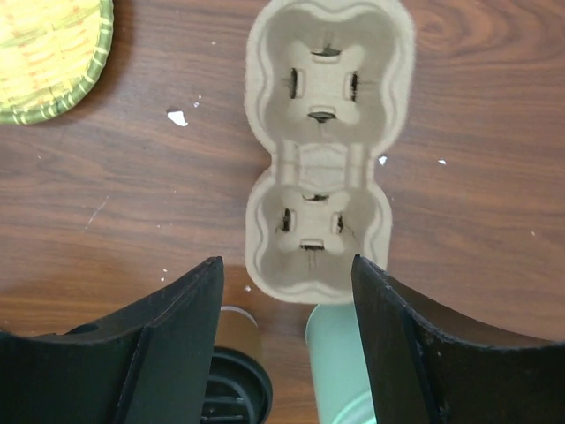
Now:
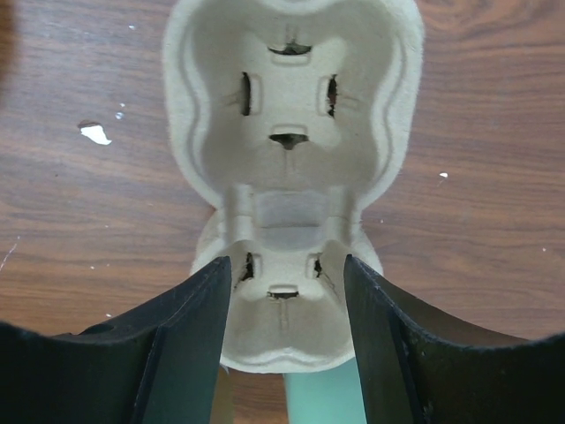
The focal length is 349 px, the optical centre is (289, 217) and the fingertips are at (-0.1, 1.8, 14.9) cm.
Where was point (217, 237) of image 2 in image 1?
[270, 175]
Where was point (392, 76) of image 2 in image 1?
[395, 61]
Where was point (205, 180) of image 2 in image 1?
[265, 131]
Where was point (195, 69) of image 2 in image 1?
[267, 54]
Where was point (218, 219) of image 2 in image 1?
[271, 162]
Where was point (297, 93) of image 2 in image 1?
[329, 83]
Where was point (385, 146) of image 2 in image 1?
[391, 110]
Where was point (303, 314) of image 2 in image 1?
[327, 261]
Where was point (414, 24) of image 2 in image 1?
[408, 27]
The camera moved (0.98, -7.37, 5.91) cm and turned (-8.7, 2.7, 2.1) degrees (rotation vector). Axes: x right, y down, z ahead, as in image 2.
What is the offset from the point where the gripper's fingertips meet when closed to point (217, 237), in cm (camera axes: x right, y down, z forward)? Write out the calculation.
Same point in image 1: (270, 175)
Lens distortion: small
With the camera's turn undone = (270, 175) rotated by (8.7, -2.7, -2.1) degrees = (250, 121)
Parallax in y = 121 − 237 = -116 px
Pixels from centre = 121 − 217 = -96 px
Depth = (focal length × move down − pixels from centre × move ahead) ÷ parallax = (349 × (-7.37) − (-96) × 5.91) ÷ (-116) = (-2572.13 − (-567.36)) ÷ (-116) = -2004.77 ÷ (-116) = 17.3 cm
Right of the camera = (x − centre x) × depth ÷ focal length = (217 − 289) × 17.3 ÷ 349 = -3.6 cm
Down from the camera = (y − centre y) × depth ÷ focal length = (237 − 217) × 17.3 ÷ 349 = 1.0 cm
Offset = (right, down, depth) − fingertips = (-3.6, 1.0, 17.3) − (-0.1, 1.8, 14.9) = (-3.5, -0.8, 2.4) cm
Between the fingers? no
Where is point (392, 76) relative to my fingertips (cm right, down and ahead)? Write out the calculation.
Same point in image 1: (395, 61)
Lens distortion: small
With the camera's turn undone = (395, 61) rotated by (8.7, -2.7, -2.1) degrees = (378, -9)
Parallax in y = -9 − 76 = -85 px
Pixels from centre = -9 − 217 = -226 px
Depth = (focal length × move down − pixels from centre × move ahead) ÷ parallax = (349 × (-7.37) − (-226) × 5.91) ÷ (-85) = (-2572.13 − (-1335.66)) ÷ (-85) = -1236.47 ÷ (-85) = 14.5 cm
Right of the camera = (x − centre x) × depth ÷ focal length = (392 − 289) × 14.5 ÷ 349 = 4.3 cm
Down from the camera = (y − centre y) × depth ÷ focal length = (76 − 217) × 14.5 ÷ 349 = -5.9 cm
Offset = (right, down, depth) − fingertips = (4.3, -5.9, 14.5) − (-0.1, 1.8, 14.9) = (4.4, -7.7, -0.4) cm
Between the fingers? no
